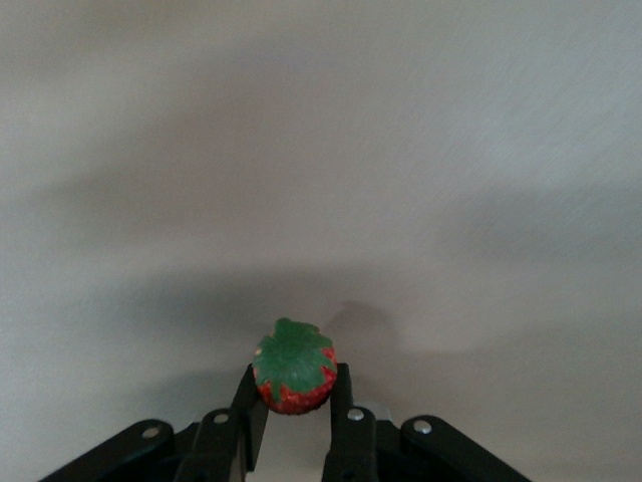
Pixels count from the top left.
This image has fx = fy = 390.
check: width of the small red strawberry < 0.04 m? Write 1 for yes and 0 for no.
Answer:
1
